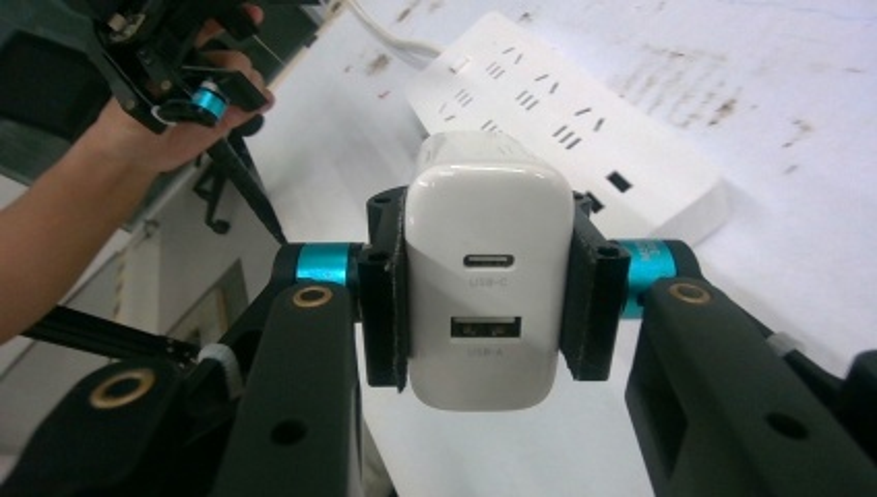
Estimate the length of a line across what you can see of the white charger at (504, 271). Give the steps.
Real span: about 3.2 cm
Edges: (410, 271), (565, 271)
Span in the image = 565 - 410 = 155 px
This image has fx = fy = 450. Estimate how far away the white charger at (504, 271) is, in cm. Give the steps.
Distance = focal length * real span / span in the image = 450 * 3.2 / 155 = 9.3 cm
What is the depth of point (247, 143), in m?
0.531
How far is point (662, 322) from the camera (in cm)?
6.9
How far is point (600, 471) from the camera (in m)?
0.173
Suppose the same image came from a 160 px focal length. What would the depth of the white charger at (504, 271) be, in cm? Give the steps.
Distance = focal length * real span / span in the image = 160 * 3.2 / 155 = 3.3 cm
